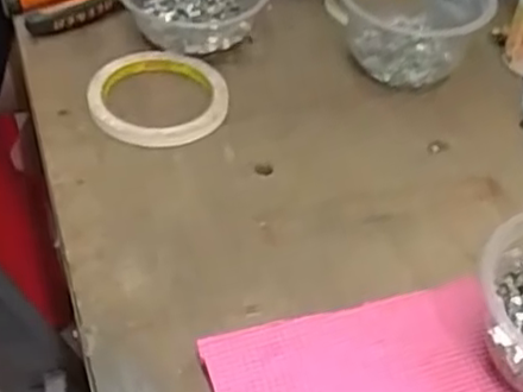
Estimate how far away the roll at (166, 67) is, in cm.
57.2
